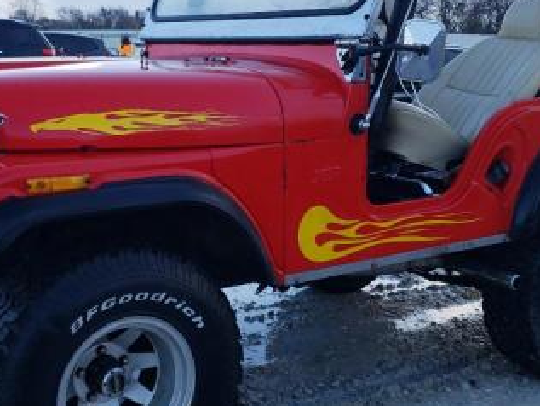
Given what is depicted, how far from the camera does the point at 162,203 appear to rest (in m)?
2.83

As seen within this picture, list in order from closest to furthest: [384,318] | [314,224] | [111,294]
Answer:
[111,294]
[314,224]
[384,318]

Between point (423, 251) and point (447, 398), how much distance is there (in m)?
0.76

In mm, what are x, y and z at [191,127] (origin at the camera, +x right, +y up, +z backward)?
(-272, 263, -2993)

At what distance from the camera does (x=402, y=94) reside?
14.7 feet

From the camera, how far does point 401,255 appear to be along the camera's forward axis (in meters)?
3.67

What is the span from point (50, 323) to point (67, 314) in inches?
2.3

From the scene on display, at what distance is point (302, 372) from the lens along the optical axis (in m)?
4.24

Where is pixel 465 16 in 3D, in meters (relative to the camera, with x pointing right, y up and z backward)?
(2.38, 2.27, -10.66)

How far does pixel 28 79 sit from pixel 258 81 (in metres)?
0.86

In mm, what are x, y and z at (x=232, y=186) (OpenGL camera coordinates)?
(-134, 57, -3068)

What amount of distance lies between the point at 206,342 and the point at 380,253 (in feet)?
3.05

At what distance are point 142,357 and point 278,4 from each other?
5.86ft

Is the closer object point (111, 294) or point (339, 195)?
point (111, 294)

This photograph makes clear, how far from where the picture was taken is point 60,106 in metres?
2.77

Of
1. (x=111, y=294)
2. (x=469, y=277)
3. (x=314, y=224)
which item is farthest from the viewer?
(x=469, y=277)

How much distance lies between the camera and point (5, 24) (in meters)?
15.3

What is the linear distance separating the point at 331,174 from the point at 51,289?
1179 millimetres

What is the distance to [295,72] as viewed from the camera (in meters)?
3.51

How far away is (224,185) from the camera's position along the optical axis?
3.05 metres

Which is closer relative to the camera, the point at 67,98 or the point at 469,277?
the point at 67,98

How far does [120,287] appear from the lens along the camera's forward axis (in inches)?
109

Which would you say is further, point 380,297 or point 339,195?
point 380,297
